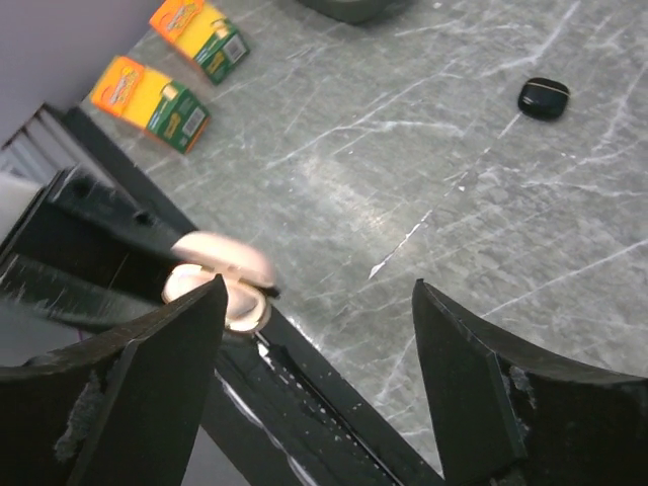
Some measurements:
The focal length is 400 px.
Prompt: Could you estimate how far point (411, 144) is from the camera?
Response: Approximately 49.2cm.

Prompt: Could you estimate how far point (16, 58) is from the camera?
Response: Approximately 53.7cm.

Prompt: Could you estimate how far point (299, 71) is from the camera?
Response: Approximately 54.2cm.

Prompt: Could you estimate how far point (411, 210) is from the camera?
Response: Approximately 47.6cm.

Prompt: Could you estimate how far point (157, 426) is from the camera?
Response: Approximately 9.3cm.

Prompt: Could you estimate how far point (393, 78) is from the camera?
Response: Approximately 51.5cm.

